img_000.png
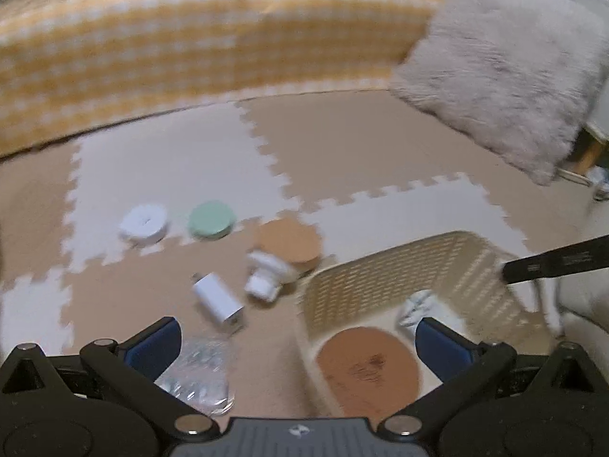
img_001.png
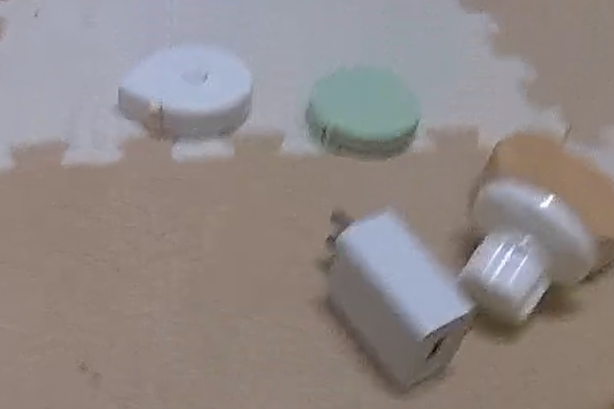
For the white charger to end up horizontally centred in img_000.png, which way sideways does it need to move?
Right.
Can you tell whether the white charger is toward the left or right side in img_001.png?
Right.
